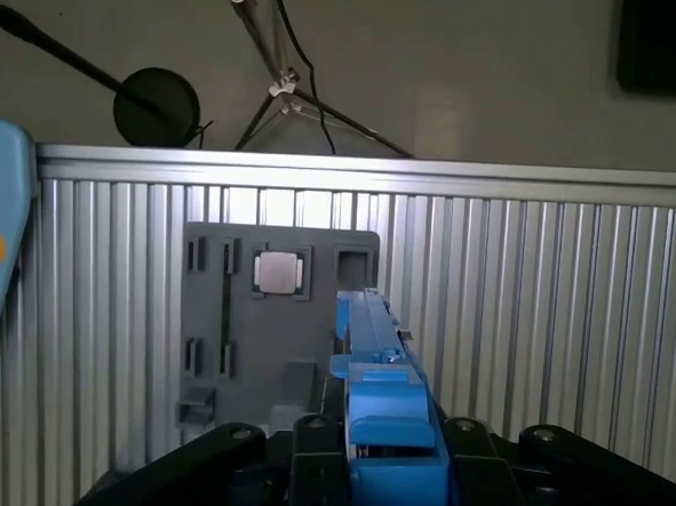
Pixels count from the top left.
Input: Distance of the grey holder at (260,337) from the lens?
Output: Looks like 18.7 in.
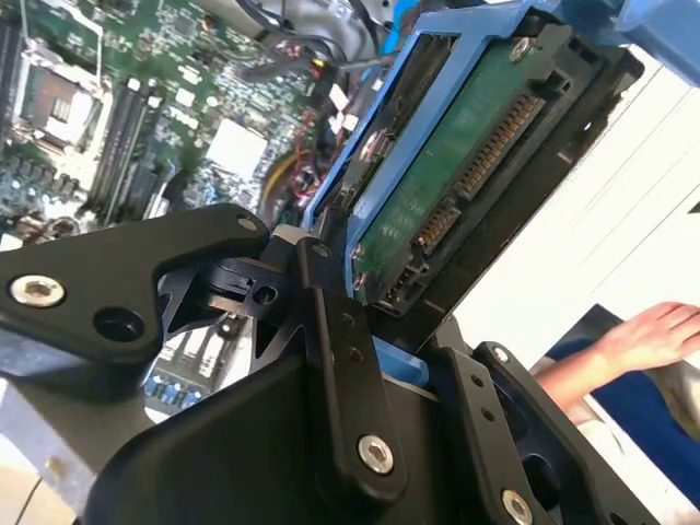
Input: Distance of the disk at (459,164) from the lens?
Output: Looks like 3.9 in.
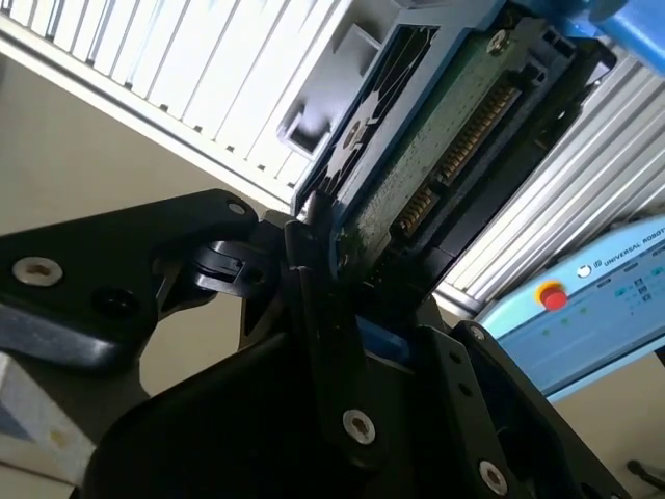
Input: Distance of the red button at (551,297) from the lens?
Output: Looks like 19.8 in.
